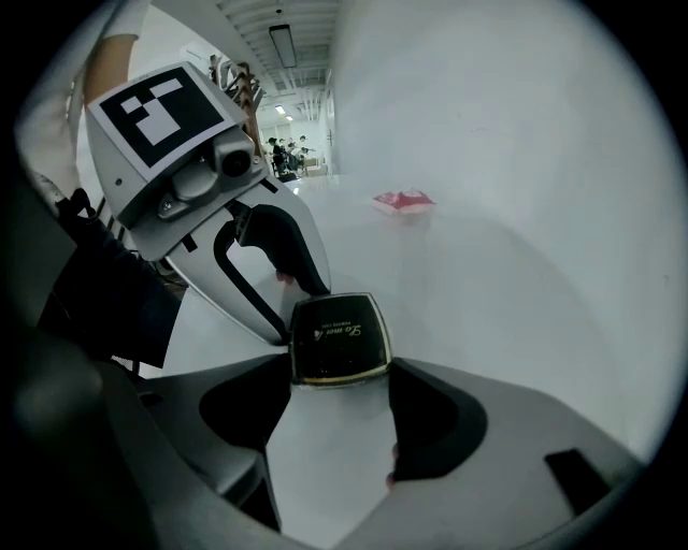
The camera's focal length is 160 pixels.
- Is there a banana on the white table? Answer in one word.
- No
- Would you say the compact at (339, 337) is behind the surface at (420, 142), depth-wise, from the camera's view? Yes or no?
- no
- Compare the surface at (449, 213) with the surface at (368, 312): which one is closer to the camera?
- the surface at (368, 312)
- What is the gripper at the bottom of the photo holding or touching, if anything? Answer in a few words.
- A dark square case with gold lettering
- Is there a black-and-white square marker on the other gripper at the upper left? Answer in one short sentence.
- Yes, a black-and-white marker is on top of that gripper.
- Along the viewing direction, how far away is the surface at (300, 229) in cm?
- approx. 12.0 cm
